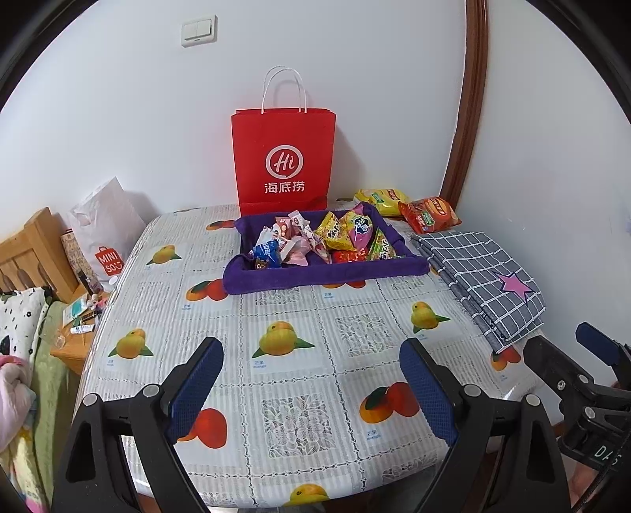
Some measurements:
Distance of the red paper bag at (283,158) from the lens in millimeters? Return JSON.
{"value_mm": 495}
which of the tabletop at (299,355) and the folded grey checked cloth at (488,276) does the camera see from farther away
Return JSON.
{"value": "folded grey checked cloth"}
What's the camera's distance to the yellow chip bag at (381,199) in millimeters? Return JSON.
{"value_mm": 622}
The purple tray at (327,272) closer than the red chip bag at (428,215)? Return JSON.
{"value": true}
